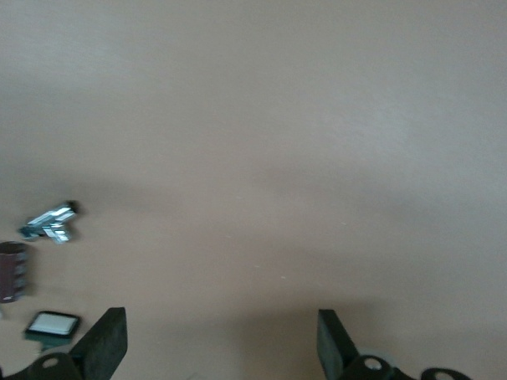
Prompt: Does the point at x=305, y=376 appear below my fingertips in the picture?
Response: Yes.

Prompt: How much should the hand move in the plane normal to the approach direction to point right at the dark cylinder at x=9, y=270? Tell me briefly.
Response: Shift 23.7cm left and 2.4cm down.

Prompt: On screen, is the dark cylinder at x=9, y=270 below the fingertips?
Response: No.

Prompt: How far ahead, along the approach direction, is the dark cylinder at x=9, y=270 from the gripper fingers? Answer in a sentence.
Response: The along-axis distance from the fingertips to the dark cylinder at x=9, y=270 works out to 17.6cm.

